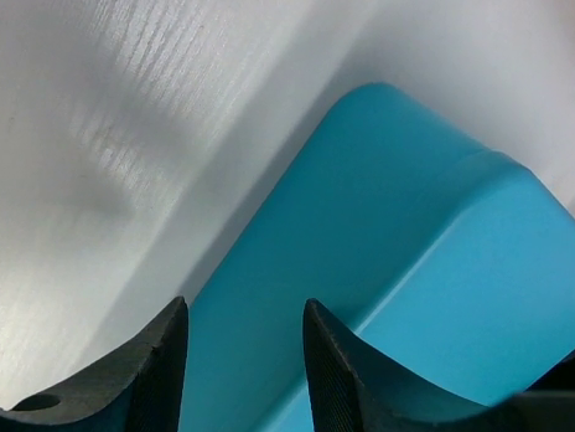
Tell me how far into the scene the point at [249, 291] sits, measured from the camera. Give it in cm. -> Approx. 17.7 centimetres.
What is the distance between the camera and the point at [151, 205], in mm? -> Approx. 156 millimetres.
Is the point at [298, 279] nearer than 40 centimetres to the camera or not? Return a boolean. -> True
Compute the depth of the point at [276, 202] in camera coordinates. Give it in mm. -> Approx. 179 millimetres.
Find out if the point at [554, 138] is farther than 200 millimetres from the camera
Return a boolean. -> True
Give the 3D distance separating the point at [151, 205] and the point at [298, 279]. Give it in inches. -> Approx. 2.1 inches.
